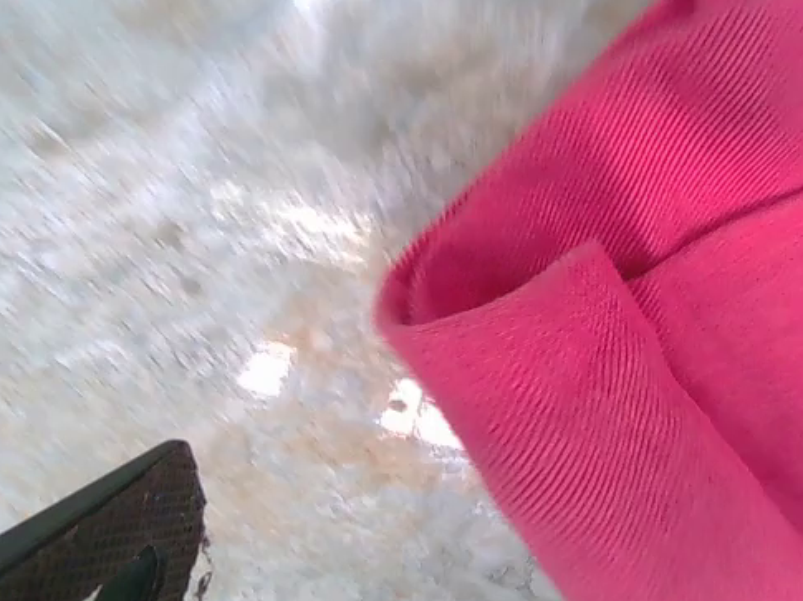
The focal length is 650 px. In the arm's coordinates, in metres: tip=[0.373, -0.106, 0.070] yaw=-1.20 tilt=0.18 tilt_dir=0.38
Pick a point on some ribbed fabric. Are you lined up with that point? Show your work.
Ribbed fabric: pixel (754, 245)
Going straight down, the gripper lands at: (510, 378)
Error right in the image: about 0.057 m
Error up in the image: about 0.017 m
Image right, in the arm's axes = (cos(yaw), sin(yaw)) = (cos(-1.20), sin(-1.20)) = (0.362, -0.932)
Image up, in the arm's axes = (-sin(yaw), cos(yaw)) = (0.932, 0.362)
Move = error right * image right + error up * image up = 0.057 * (0.362, -0.932) + 0.017 * (0.932, 0.362) = (0.036, -0.047) m
Target = tip + move = (0.373, -0.106) + (0.036, -0.047) = (0.409, -0.153) m
Length of the move = sqrt(0.036^2 + (-0.047)^2) = 0.059 m
Lined up (within 0.02 m)? 0.059 >= 0.02, so no
